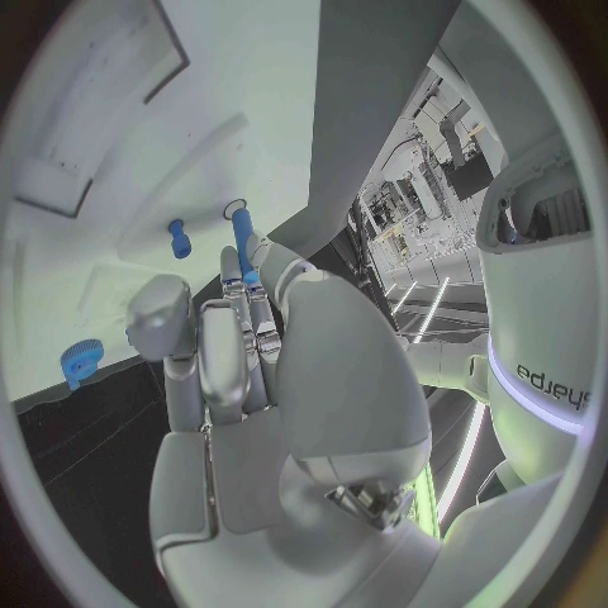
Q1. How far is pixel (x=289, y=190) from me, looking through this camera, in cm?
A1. 17.3 cm

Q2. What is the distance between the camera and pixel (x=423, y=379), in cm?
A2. 35.1 cm

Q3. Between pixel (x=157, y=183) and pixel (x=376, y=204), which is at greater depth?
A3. pixel (x=376, y=204)

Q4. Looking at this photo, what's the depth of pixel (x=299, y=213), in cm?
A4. 24.6 cm

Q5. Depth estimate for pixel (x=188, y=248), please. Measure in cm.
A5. 9.9 cm

